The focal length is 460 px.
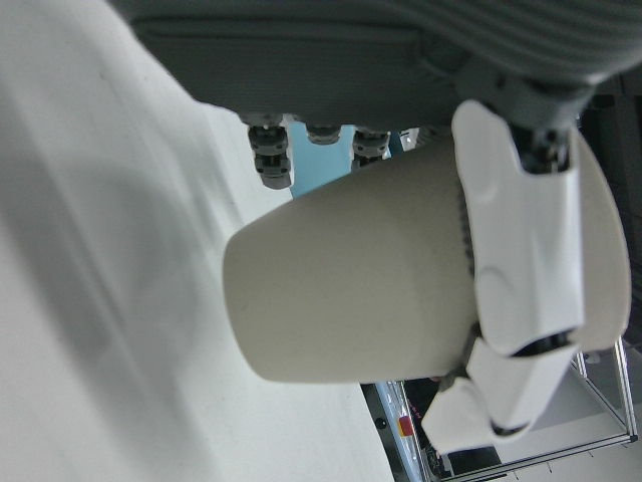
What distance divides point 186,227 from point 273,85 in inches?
5.49

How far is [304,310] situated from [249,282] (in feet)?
0.061

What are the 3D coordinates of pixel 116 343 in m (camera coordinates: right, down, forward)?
(-0.062, 0.031, 0.139)

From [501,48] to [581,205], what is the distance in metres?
0.046

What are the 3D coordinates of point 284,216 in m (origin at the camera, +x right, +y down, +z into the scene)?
(-0.010, -0.006, 0.126)

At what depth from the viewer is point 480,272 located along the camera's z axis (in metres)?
0.085

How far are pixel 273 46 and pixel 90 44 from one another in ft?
0.453

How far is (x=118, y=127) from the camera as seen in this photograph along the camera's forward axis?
0.594 ft

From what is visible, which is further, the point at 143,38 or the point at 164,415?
the point at 164,415

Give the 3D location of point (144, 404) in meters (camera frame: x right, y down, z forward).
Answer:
(-0.055, 0.051, 0.143)

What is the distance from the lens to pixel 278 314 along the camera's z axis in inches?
4.77

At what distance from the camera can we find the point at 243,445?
202mm

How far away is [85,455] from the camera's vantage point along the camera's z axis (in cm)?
11.4

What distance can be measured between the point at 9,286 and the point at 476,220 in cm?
10.4

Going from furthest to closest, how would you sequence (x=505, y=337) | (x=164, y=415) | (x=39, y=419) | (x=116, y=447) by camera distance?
(x=164, y=415), (x=116, y=447), (x=39, y=419), (x=505, y=337)

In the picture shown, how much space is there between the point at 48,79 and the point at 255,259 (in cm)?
9.1

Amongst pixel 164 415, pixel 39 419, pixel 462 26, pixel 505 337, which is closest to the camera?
pixel 462 26

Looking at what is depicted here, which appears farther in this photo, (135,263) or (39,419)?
(135,263)

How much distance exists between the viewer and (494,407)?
9.4 cm

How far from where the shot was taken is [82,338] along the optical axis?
4.93 inches

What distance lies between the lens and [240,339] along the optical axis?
0.130 meters

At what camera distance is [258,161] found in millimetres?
168

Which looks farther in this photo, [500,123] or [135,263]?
[135,263]
